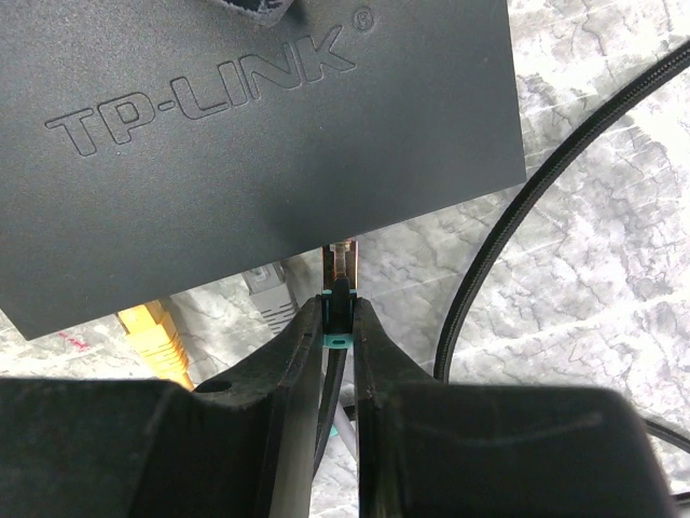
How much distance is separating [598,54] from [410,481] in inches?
6.03

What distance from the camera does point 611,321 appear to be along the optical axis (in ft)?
0.60

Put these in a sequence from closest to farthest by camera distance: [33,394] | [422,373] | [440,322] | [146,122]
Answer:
[33,394]
[422,373]
[146,122]
[440,322]

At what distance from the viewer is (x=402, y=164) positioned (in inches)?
4.66

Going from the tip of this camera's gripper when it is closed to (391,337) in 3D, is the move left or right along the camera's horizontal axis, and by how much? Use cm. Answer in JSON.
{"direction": "right", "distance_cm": 2.1}

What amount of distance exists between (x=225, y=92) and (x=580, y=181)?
125 mm

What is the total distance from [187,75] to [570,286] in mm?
158

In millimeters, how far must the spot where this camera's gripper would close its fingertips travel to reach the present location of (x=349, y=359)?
36

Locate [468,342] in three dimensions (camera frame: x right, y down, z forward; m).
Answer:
(0.049, 0.036, 0.179)

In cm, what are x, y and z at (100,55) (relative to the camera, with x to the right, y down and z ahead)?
(-5.9, -4.7, 9.8)

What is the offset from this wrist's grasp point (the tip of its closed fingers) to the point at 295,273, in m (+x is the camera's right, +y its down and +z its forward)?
(-0.016, -0.012, 0.007)

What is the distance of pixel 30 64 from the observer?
0.10 meters

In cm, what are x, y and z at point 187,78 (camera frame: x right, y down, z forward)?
(-4.1, -4.3, 10.3)

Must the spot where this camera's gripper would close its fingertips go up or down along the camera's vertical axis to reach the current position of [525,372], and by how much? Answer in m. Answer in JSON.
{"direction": "down", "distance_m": 0.034}

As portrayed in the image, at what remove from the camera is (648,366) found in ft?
0.65

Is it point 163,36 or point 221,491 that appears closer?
point 221,491

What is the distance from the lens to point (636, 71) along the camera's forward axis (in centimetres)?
13.9

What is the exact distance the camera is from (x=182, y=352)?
15.6 cm

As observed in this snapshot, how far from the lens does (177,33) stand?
99mm

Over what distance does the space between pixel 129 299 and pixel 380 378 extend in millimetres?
85

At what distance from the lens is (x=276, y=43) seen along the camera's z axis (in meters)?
0.10

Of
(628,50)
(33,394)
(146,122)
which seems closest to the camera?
(33,394)

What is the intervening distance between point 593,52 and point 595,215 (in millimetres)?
58

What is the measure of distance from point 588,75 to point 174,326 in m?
0.17

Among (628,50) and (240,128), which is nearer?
(240,128)

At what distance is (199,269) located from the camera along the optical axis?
124 mm

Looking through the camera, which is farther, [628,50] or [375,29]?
[628,50]
